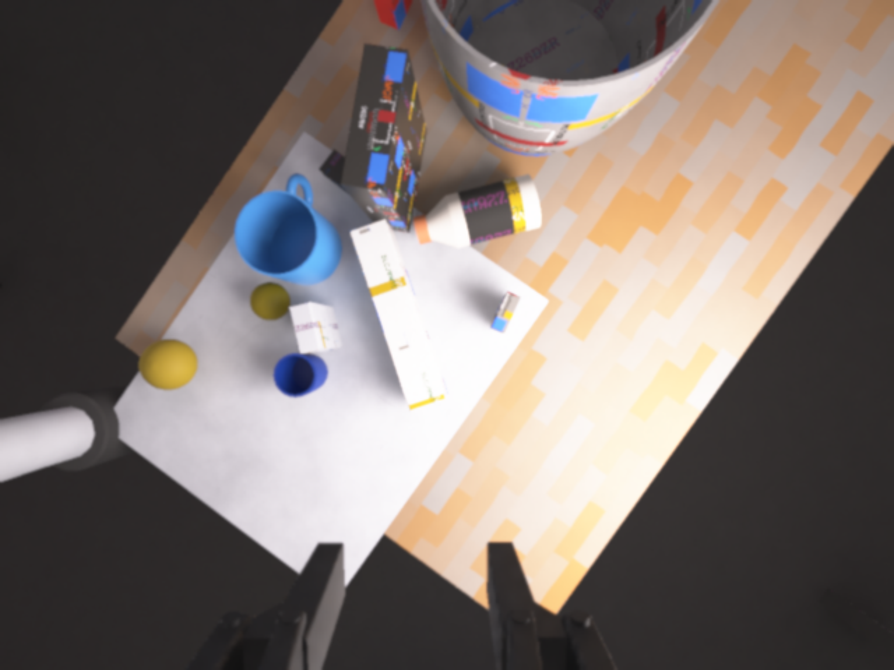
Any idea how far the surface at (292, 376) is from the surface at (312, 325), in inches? 4.2 inches
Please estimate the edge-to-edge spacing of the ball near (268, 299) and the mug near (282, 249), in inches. 0.3 inches
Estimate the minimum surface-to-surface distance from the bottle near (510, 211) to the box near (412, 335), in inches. 1.0 inches
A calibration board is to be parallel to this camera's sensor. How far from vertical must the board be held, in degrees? 87 deg
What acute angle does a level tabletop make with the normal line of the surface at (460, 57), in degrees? 1 deg
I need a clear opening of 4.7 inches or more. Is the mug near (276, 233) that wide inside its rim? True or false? false
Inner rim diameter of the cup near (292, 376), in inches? 1.6 inches
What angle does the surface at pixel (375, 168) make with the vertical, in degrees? 90 deg
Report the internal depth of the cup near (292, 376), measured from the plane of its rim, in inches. 1.7 inches
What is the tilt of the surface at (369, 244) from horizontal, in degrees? 0 deg
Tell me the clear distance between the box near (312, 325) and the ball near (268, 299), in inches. 1.0 inches
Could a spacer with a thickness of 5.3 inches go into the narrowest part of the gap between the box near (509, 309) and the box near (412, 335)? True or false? false
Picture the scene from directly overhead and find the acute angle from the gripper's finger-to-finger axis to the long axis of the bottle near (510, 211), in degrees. 14 deg
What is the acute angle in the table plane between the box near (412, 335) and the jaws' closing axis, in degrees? 71 deg
